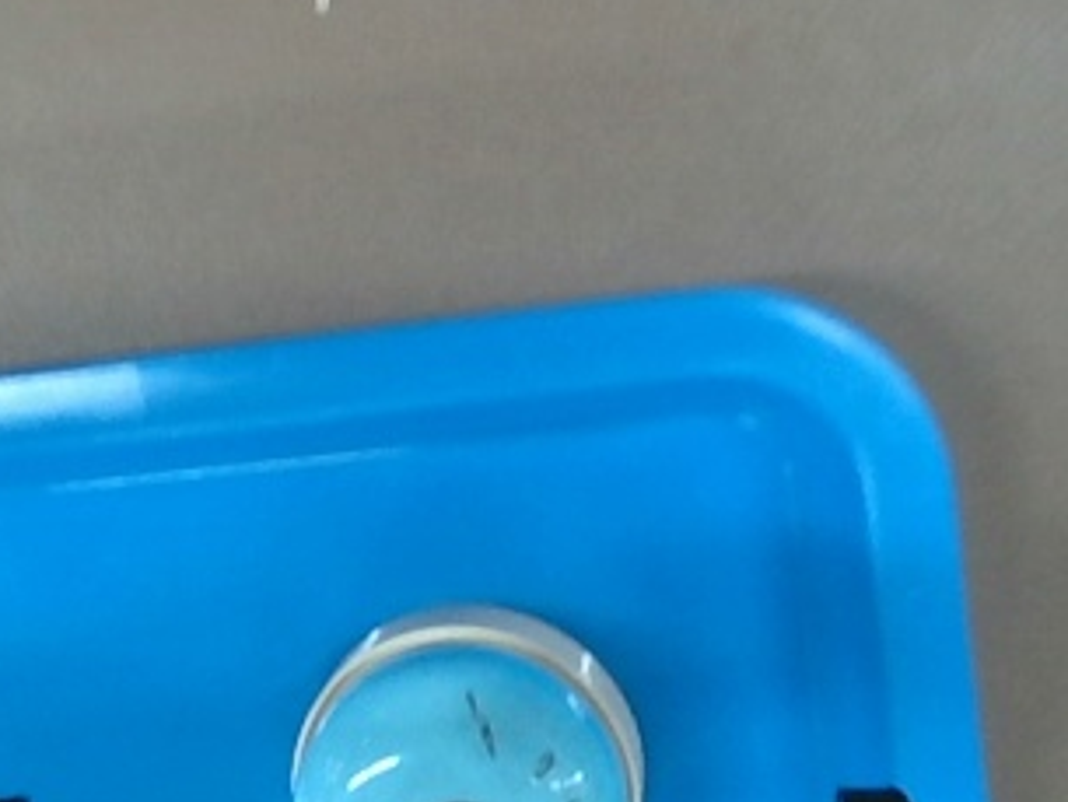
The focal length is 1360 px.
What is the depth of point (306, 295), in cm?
25.8
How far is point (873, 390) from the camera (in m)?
0.21
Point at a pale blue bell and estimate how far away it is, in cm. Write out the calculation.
Location: (467, 800)
Opposite edges: (292, 798), (642, 798)
Apparent size = 642 - 292 = 350 px
Real size ~ 6.1 cm
Depth = focal length * real size / apparent size = 1360 * 6.1 / 350 = 23.7 cm
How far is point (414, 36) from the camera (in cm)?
25.2
